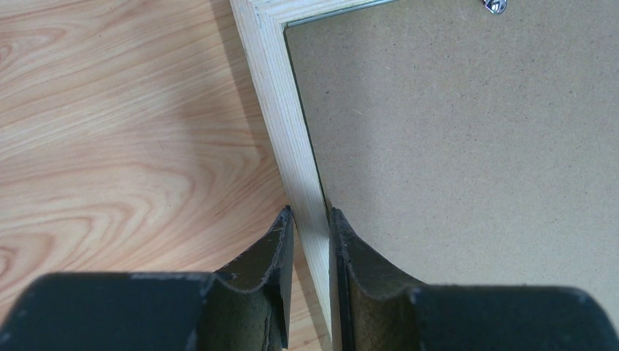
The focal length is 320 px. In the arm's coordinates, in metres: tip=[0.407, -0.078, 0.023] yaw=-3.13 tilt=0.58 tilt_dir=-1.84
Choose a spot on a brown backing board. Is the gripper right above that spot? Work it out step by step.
Brown backing board: pixel (458, 98)
Spot straight below the gripper: (311, 214)
Gap right in the picture ~ 0.069 m
Gap up in the picture ~ 0.053 m
Picture right, in the arm's axes = (cos(yaw), sin(yaw)) = (cos(-3.13), sin(-3.13)) = (-1.000, -0.012)
Picture up, in the arm's axes = (-sin(yaw), cos(yaw)) = (0.012, -1.000)
Move = gap right * picture right + gap up * picture up = 0.069 * (-1.000, -0.012) + 0.053 * (0.012, -1.000) = (-0.068, -0.054) m
Target = tip + move = (0.407, -0.078) + (-0.068, -0.054) = (0.339, -0.132) m
Distance to move = sqrt((-0.068)**2 + (-0.054)**2) = 0.087 m
Lined up (within 0.02 m)? 0.087 >= 0.02, so no
